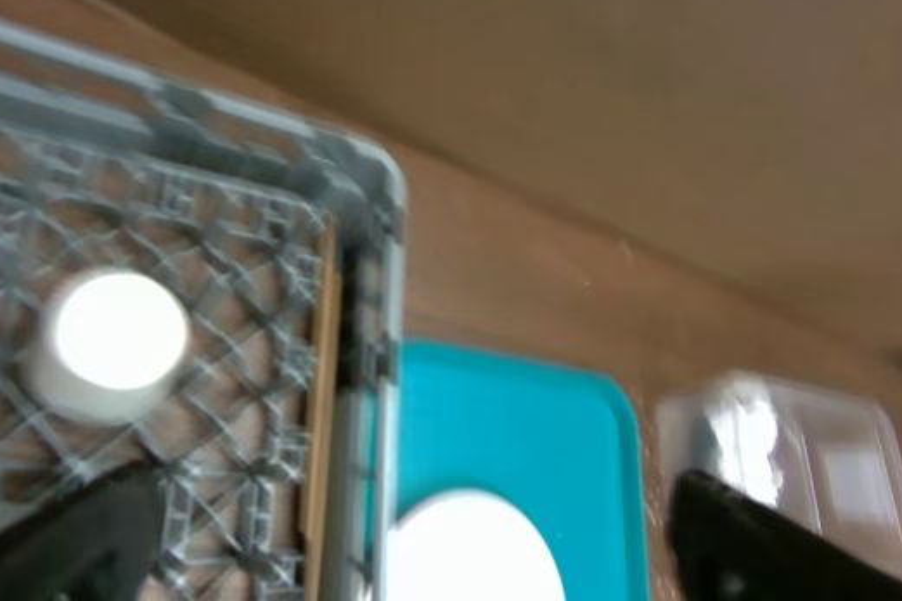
Answer false or true: in the wrist camera view, the gripper is to the right of the small white cup at <109, 350>. Answer in JSON.
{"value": "true"}
With pixel x increasing to the right, is the small white cup at <109, 350>'s x-coordinate minus the image centre's x negative or positive? Answer in JSON.
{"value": "negative"}
